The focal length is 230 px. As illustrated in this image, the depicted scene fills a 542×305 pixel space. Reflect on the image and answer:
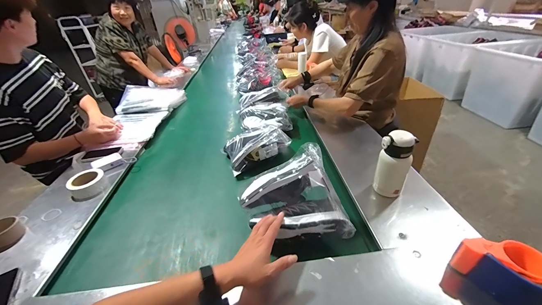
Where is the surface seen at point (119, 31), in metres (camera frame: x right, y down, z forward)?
(-1.103, -0.879, 1.677)

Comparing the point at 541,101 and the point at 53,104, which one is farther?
the point at 541,101

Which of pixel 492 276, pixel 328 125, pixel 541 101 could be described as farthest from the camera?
pixel 541 101

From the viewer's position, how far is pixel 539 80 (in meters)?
1.898

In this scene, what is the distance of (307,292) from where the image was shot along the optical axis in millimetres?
480

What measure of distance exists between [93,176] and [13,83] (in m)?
0.512

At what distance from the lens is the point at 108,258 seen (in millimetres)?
607

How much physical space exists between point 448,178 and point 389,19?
1.419 m

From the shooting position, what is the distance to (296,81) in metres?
1.411

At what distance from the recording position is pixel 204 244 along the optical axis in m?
0.627

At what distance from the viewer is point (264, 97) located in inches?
49.46

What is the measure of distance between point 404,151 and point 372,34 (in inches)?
24.18

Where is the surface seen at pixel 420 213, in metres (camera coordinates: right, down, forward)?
(0.404, 0.166, 0.624)

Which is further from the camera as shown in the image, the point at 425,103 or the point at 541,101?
the point at 541,101

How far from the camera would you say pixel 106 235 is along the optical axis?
2.206 ft

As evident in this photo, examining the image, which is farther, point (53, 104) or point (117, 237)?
point (53, 104)

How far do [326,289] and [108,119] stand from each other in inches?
49.97

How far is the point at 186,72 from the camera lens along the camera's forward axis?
2.214 metres

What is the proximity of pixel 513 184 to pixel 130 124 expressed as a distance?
2.458m

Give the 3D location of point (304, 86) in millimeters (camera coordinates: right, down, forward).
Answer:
(214, -416, 1459)

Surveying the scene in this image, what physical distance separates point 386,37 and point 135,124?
1.255 metres

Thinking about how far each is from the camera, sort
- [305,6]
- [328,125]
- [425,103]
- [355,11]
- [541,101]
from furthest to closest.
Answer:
[541,101] > [305,6] > [425,103] > [328,125] > [355,11]

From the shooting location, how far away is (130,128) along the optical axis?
46.50 inches
